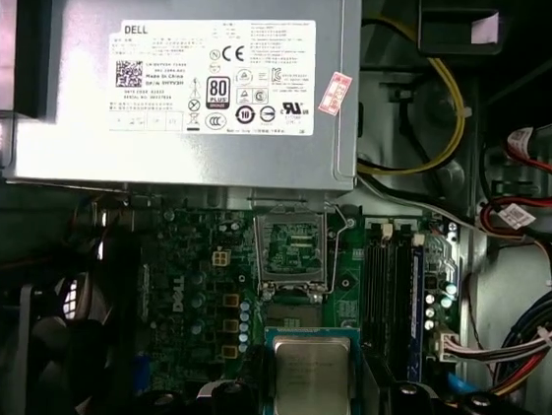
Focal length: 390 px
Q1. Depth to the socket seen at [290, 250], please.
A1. 11.1 inches.

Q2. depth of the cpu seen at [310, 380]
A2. 6.0 inches.

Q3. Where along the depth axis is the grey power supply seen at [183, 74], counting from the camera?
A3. 5.7 inches.

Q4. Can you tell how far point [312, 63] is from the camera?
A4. 5.5 inches.

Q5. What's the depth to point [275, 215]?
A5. 11.2 inches.

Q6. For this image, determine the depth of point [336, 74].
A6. 5.5 inches.

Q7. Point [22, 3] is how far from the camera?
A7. 5.6 inches.

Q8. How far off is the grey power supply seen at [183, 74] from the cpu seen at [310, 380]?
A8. 5.0 inches.

